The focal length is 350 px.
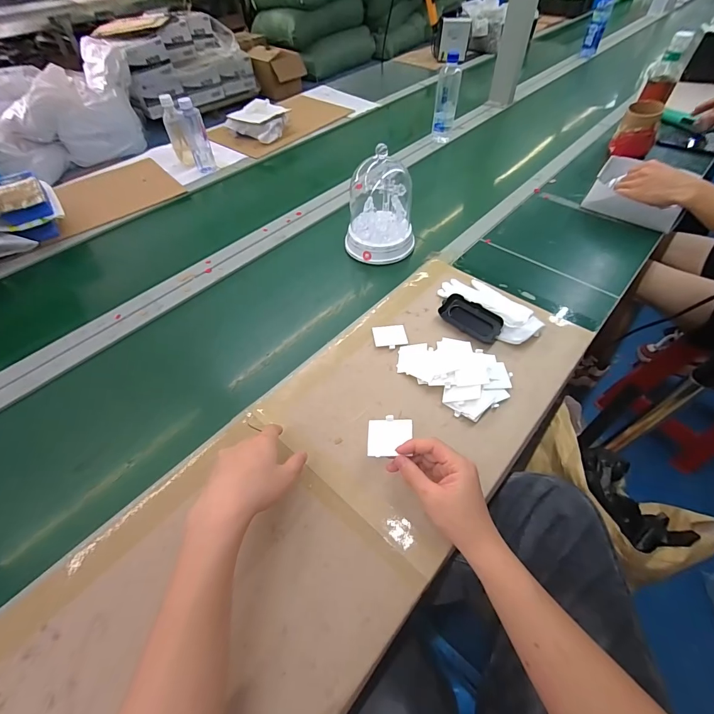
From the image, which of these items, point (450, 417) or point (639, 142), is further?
point (639, 142)

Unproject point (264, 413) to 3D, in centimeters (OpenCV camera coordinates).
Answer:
(-14.3, 8.8, 54.4)

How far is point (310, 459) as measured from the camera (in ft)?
1.599

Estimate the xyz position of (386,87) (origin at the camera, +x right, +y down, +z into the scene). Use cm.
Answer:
(14.3, -132.4, 172.7)

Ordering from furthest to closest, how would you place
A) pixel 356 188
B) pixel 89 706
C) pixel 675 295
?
pixel 675 295
pixel 356 188
pixel 89 706

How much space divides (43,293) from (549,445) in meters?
1.146

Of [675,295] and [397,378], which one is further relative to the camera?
[675,295]

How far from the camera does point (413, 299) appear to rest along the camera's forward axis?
69.1cm

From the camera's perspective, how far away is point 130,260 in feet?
2.962

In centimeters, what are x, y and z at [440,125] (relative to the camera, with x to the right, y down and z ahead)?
(26.0, -72.4, 110.1)

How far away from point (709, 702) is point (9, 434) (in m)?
1.617

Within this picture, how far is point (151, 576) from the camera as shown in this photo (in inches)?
16.22

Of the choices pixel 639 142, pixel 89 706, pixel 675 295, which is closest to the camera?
pixel 89 706

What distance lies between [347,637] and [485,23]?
241.4 cm

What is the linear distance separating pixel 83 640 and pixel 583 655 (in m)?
0.498

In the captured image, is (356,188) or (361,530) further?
(356,188)

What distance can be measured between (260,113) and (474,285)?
964 mm

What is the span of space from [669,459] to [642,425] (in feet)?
2.354

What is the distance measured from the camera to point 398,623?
1.239 feet

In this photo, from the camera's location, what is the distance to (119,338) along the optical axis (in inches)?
25.86

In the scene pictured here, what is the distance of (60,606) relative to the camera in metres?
0.397

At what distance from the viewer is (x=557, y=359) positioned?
1.937 feet

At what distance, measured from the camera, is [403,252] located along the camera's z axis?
2.531 feet
